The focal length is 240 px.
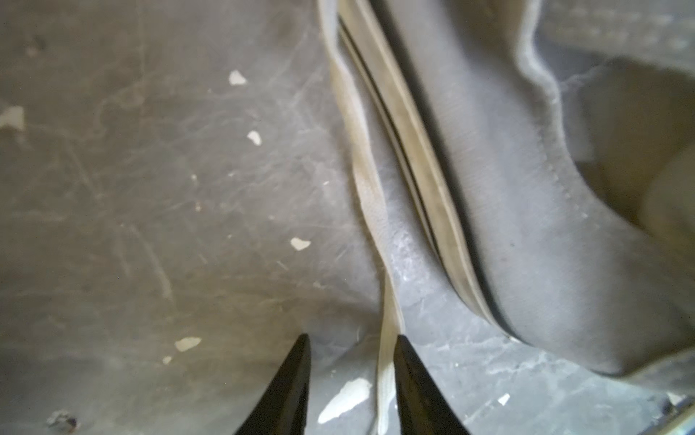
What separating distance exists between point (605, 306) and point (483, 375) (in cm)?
6.7

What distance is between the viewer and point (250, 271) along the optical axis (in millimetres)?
90

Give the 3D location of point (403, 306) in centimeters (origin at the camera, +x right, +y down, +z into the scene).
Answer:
(2.3, 3.8, 10.2)

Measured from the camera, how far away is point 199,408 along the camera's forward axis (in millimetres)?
96

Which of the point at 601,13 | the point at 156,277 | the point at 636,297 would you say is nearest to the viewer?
the point at 601,13

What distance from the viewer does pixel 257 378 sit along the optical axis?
0.321 ft

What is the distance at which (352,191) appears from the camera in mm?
91

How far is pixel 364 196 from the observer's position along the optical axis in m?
0.09

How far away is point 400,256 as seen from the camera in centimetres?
9.8

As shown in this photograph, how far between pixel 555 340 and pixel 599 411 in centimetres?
11.4

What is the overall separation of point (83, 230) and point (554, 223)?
0.14 m

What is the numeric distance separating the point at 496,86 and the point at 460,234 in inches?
1.53

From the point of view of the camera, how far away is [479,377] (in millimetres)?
114

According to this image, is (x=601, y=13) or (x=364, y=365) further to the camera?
(x=364, y=365)

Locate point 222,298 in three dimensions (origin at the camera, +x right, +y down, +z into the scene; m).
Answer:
(-0.048, 0.031, 0.090)

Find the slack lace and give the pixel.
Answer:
(368, 196)

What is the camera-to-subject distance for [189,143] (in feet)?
0.27

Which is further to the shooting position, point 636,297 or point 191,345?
point 191,345
